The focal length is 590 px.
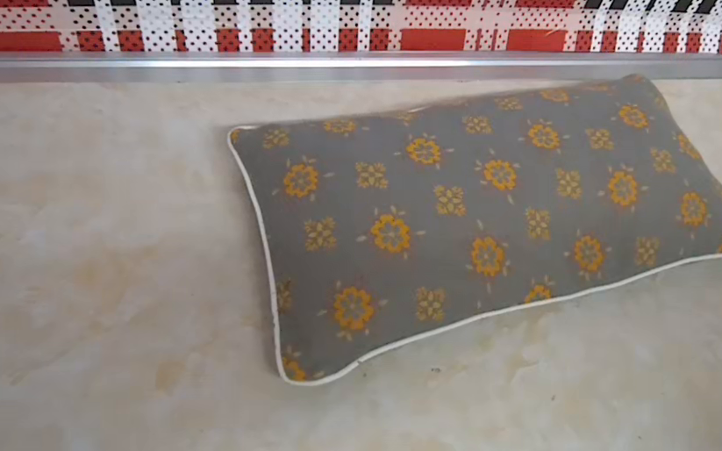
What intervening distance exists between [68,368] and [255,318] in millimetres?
104

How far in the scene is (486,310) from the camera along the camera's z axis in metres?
0.37

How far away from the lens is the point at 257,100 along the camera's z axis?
489 millimetres

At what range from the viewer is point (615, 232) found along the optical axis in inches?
15.77

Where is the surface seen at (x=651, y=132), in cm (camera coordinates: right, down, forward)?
(22.5, -6.7, 43.4)

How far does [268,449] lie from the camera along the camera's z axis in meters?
0.34

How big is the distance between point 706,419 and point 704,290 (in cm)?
10.1

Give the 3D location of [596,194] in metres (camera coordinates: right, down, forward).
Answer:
(0.166, -0.020, 0.399)

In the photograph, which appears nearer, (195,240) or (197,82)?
(195,240)

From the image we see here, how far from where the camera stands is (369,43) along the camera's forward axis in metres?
0.58

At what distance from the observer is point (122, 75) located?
1.651 feet

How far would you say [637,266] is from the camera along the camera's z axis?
0.41 metres

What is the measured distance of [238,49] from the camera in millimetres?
556

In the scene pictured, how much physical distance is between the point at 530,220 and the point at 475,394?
11.0cm

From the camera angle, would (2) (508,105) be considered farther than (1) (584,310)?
Yes

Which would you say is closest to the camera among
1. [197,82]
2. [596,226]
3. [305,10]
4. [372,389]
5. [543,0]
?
[372,389]

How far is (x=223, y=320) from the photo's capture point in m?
0.38

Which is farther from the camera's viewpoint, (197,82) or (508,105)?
(197,82)

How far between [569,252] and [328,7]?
0.995ft

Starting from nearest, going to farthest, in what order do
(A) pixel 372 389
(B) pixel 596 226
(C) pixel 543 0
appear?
(A) pixel 372 389, (B) pixel 596 226, (C) pixel 543 0

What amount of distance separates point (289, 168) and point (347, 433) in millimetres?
157

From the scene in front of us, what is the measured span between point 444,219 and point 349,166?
0.227 ft

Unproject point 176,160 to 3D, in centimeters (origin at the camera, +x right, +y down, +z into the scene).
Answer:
(-13.0, -4.4, 44.3)
